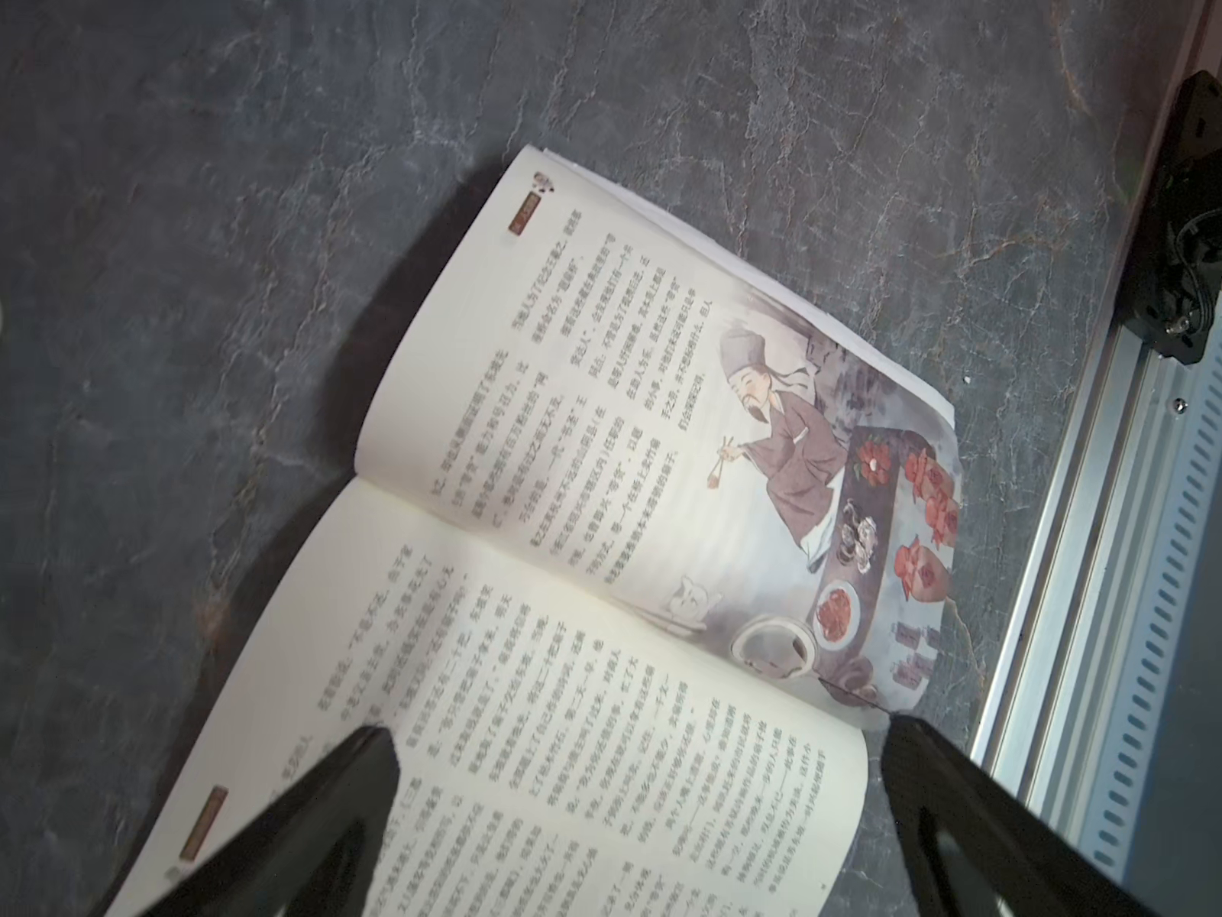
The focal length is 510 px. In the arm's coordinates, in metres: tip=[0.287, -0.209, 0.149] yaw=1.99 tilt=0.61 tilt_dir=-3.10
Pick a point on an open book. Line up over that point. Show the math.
Open book: pixel (589, 557)
Spot straight below the gripper: (567, 610)
Error right in the picture ~ 0.008 m
Error up in the picture ~ 0.021 m
Picture right, in the arm's axes = (cos(yaw), sin(yaw)) = (cos(1.99), sin(1.99)) = (-0.407, 0.913)
Picture up, in the arm's axes = (-sin(yaw), cos(yaw)) = (-0.913, -0.407)
Move = error right * picture right + error up * picture up = 0.008 * (-0.407, 0.913) + 0.021 * (-0.913, -0.407) = (-0.022, -0.001) m
New position = tip + move = (0.287, -0.209) + (-0.022, -0.001) = (0.265, -0.210) m
Distance to move = sqrt((-0.022)**2 + (-0.001)**2) = 0.022 m
Lined up before moving (within 0.02 m)? 0.022 >= 0.02, so no
